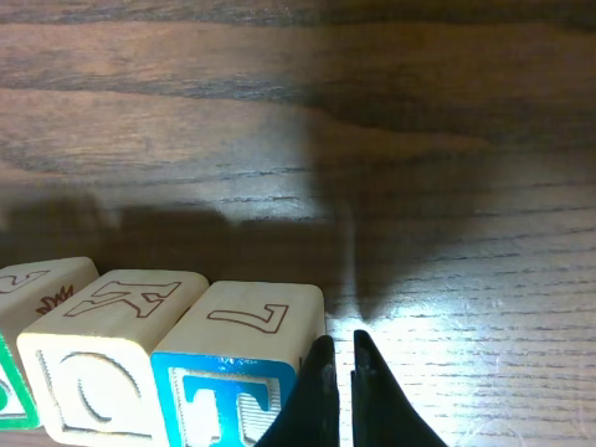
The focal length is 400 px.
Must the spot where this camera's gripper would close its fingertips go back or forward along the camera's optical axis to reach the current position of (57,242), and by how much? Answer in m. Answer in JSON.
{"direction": "forward", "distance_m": 0.022}

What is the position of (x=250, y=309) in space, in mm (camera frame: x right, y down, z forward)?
(-11, 20, 94)

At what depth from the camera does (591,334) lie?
0.296ft

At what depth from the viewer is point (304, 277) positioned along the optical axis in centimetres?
10.2

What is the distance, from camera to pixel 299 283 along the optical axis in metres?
0.103

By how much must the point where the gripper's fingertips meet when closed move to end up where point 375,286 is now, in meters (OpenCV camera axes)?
(0.012, -0.019, 0.004)

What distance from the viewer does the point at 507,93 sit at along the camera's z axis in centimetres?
7.5

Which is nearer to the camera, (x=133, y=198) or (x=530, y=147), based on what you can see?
(x=530, y=147)

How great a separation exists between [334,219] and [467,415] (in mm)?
68

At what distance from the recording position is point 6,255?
0.123 m

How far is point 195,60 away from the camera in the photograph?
0.285ft

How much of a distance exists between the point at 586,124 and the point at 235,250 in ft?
0.270

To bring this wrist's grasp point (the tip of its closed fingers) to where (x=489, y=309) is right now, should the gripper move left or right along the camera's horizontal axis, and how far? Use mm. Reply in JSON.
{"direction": "right", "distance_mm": 39}

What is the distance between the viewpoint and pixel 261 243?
0.101m

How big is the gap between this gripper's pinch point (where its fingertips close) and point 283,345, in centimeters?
1.9

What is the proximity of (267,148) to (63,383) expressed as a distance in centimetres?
6.9

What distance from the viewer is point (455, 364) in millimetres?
102

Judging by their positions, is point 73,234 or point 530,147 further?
point 73,234

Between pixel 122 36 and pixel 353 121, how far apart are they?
0.053 meters

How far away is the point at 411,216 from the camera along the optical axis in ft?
0.293

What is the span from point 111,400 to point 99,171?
0.177 ft

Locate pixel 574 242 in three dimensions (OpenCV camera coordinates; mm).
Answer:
(60, 4, 83)

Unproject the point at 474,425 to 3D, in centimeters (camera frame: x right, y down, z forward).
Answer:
(5.0, 5.7, 10.9)
